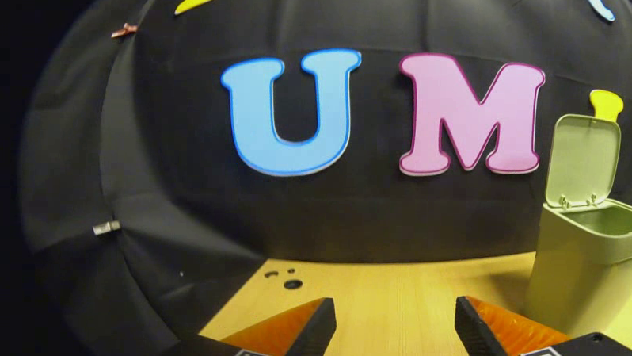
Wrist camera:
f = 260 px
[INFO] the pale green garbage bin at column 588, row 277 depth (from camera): 16.4 cm
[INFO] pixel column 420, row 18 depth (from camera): 42.1 cm
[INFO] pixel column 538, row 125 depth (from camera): 41.2 cm
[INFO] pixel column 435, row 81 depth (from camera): 45.7 cm
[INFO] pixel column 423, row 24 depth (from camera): 42.4 cm
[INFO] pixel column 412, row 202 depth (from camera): 55.6 cm
